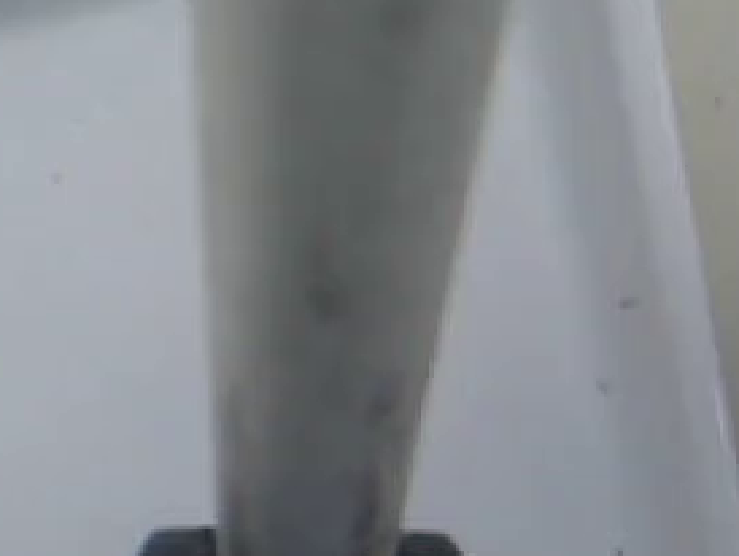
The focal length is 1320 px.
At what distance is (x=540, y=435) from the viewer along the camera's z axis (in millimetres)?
232

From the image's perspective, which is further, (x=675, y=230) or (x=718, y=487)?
(x=718, y=487)

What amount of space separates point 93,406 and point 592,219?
0.303ft

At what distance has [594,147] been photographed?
0.210 metres

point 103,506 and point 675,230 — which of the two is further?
point 103,506

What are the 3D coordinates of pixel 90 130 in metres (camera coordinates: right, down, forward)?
(-0.045, -0.024, 0.213)

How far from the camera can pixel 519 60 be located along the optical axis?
20.6cm

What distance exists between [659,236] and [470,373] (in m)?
0.039

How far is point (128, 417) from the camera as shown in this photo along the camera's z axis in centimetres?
23.4

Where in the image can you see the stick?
(354, 174)

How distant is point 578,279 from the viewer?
0.220m

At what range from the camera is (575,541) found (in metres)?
0.241

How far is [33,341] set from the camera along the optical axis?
228 millimetres

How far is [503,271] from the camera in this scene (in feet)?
0.722

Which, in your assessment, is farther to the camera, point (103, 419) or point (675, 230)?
point (103, 419)

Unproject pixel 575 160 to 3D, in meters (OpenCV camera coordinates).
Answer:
(0.032, -0.019, 0.211)

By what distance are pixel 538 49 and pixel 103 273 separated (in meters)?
0.081
